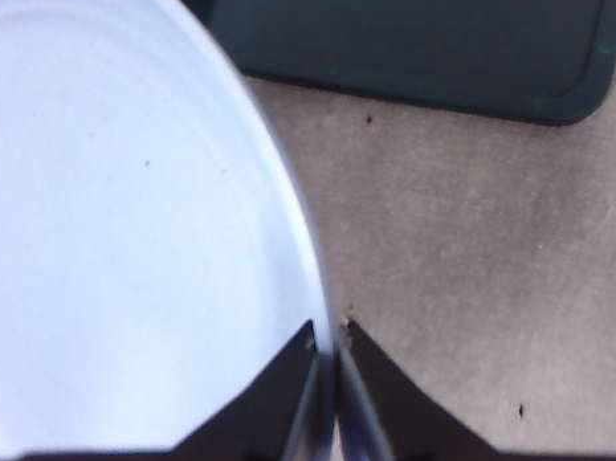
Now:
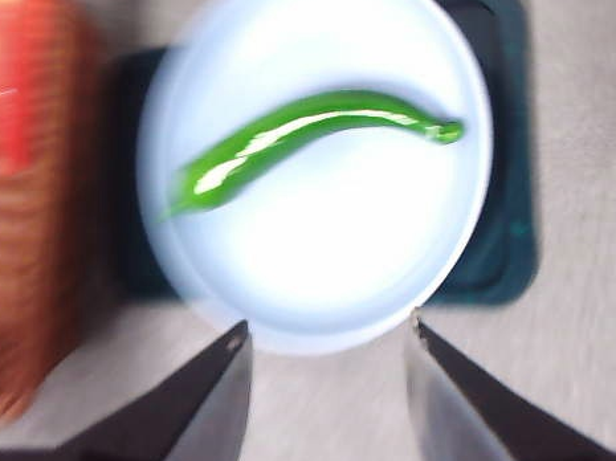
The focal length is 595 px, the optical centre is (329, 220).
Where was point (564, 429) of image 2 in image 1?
on the gripper
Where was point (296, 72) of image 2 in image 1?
out of view
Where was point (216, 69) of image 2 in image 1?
out of view
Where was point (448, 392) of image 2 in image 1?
on the gripper
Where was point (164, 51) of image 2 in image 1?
out of view
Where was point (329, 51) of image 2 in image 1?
out of view
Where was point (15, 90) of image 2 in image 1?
out of view
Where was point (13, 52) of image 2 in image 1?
out of view
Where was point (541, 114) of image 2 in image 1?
out of view
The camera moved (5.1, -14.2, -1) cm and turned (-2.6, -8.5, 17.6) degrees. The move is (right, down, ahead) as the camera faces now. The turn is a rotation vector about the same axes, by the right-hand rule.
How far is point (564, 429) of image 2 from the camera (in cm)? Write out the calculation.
Match in image 1: it moves with the camera, so can't triangulate
Depth by eye ≈ 8.6 cm
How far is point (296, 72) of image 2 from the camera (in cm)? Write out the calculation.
Match in image 1: out of view, so can't triangulate
Depth by eye ≈ 33.0 cm
